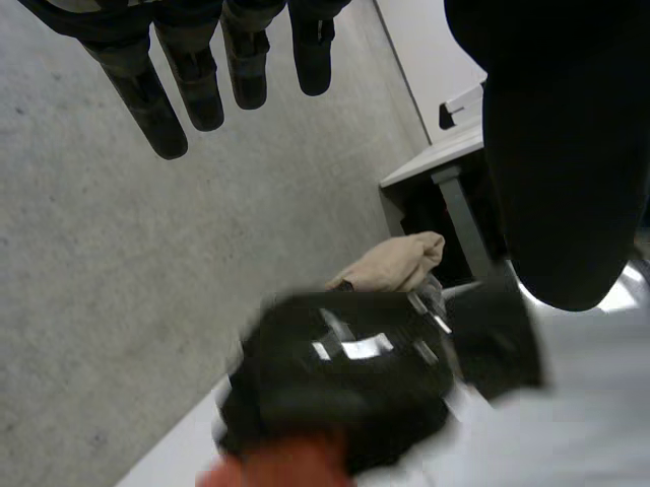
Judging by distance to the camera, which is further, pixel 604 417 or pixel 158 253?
pixel 158 253

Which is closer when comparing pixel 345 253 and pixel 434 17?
pixel 345 253

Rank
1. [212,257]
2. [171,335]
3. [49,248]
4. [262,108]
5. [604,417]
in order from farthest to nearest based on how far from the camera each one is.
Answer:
[262,108], [212,257], [171,335], [49,248], [604,417]

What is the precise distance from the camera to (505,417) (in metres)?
0.40

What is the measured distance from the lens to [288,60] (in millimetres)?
1420

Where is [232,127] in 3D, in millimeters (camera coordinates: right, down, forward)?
(-252, -322, 1068)

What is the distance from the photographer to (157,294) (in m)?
0.76

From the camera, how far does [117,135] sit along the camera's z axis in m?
0.78

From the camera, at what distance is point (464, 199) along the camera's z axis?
166.1 centimetres

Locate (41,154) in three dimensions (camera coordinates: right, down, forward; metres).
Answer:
(-0.472, -0.153, 0.654)

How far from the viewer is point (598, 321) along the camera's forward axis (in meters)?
0.47

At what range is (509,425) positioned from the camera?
0.38 metres

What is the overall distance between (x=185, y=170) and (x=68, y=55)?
0.970ft

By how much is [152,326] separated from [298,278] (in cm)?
46.9

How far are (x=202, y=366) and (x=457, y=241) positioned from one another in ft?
4.69

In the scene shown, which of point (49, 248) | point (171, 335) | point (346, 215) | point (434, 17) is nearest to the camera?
point (49, 248)

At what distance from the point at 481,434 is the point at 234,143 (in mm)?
905

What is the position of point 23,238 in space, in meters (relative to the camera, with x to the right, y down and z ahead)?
(-0.461, -0.012, 0.603)

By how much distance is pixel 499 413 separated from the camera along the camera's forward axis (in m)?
0.40

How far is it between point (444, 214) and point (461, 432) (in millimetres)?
1615

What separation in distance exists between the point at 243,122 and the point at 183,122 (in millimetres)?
221

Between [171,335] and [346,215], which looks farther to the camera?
[346,215]

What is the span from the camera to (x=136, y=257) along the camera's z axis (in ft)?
2.44
